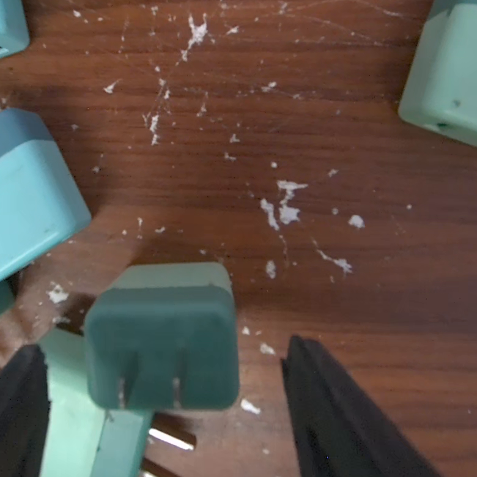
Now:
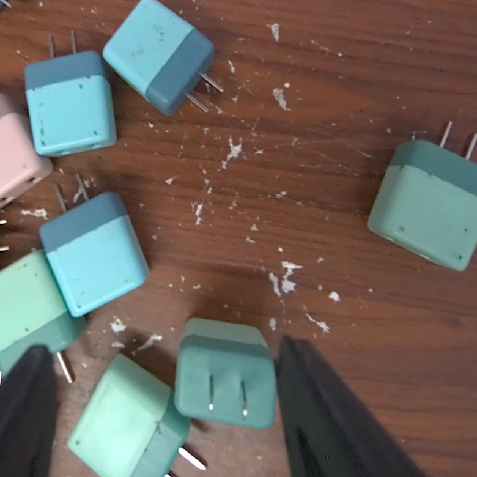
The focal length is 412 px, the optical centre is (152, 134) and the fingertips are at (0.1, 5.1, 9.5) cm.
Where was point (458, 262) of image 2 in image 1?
out of view
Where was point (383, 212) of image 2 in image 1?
[424, 87]
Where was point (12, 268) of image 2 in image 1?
out of view
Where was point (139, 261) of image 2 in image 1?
[66, 201]
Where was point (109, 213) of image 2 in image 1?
[14, 137]
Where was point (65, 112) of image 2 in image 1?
out of view
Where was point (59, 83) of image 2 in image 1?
out of view
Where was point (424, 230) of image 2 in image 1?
out of view
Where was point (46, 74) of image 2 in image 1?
out of view
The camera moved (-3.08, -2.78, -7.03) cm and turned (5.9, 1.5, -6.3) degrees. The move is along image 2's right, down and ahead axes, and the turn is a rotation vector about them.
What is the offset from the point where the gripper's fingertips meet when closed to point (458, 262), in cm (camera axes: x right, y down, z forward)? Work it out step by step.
Match in image 1: out of view, so can't triangulate
Depth by eye ≈ 19.2 cm
Right of the camera ≈ 14.3 cm
Down from the camera ≈ 5.6 cm
Offset = (right, down, depth) - fingertips = (14.3, 5.6, 19.2) - (0.1, 5.1, 9.5) = (14.2, 0.5, 9.7) cm
Would the fingertips close on that exact spot? no
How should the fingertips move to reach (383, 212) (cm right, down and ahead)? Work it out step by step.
Match in image 1: (424, 87)
Lens distortion: small, but non-square pixels can throw off triangulation
Depth by eye ≈ 20.2 cm
Right of the camera ≈ 11.3 cm
Down from the camera ≈ 3.6 cm
Offset = (right, down, depth) - fingertips = (11.3, 3.6, 20.2) - (0.1, 5.1, 9.5) = (11.2, -1.5, 10.7) cm
Would the fingertips close on that exact spot? no
